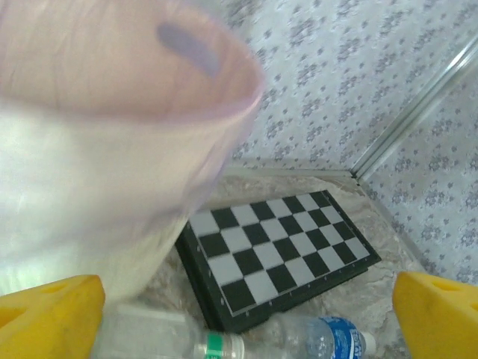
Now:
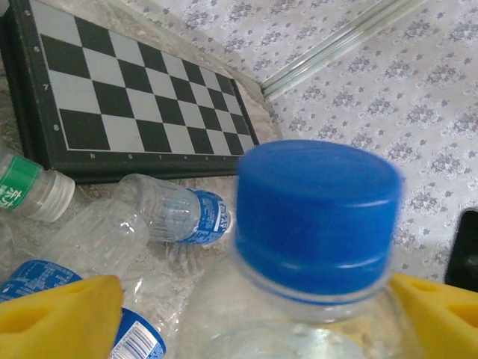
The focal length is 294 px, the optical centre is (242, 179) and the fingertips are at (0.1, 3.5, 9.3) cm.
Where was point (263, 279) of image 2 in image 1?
out of view
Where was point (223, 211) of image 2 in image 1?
[356, 339]
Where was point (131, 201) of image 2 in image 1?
[279, 343]
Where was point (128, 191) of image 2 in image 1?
[276, 334]
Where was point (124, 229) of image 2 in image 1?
out of view
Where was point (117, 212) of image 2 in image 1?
[273, 357]
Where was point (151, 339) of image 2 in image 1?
out of view
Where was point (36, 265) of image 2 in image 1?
out of view
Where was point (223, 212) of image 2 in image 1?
[357, 341]
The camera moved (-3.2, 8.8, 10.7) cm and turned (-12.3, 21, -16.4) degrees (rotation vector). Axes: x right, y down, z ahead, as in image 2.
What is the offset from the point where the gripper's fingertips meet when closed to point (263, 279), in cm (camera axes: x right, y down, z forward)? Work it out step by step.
In image 1: out of view, so can't triangulate
Estimated depth ≈ 9.7 cm
Right of the camera = (x − centre x) × depth ÷ focal length = (263 − 242) × 9.7 ÷ 294 = 0.7 cm
Down from the camera = (y − centre y) × depth ÷ focal length = (279 − 179) × 9.7 ÷ 294 = 3.3 cm
Offset = (right, down, depth) − fingertips = (0.7, 3.3, 9.7) − (0.1, 3.5, 9.3) = (0.6, -0.2, 0.4) cm
Would the fingertips close on that exact spot? yes
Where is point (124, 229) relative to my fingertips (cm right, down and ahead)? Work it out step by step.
In image 1: out of view, so can't triangulate
Estimated depth ≈ 24.0 cm
Right of the camera = (x − centre x) × depth ÷ focal length = (124 − 242) × 24.0 ÷ 294 = -9.6 cm
Down from the camera = (y − centre y) × depth ÷ focal length = (229 − 179) × 24.0 ÷ 294 = 4.1 cm
Offset = (right, down, depth) − fingertips = (-9.6, 4.1, 24.0) − (0.1, 3.5, 9.3) = (-9.7, 0.6, 14.7) cm
Would the fingertips close on that exact spot? no
